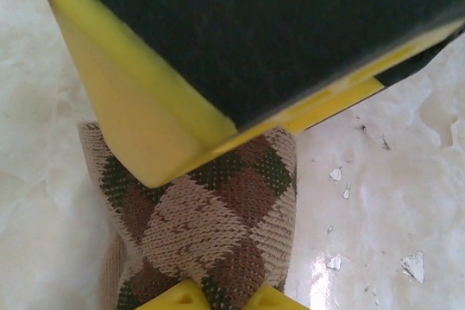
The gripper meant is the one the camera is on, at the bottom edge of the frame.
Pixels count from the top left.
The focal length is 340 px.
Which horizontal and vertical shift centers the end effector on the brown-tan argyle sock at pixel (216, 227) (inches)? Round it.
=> Move 0 inches left and 1 inch up.
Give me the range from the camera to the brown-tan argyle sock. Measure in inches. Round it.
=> Close to 3 inches.
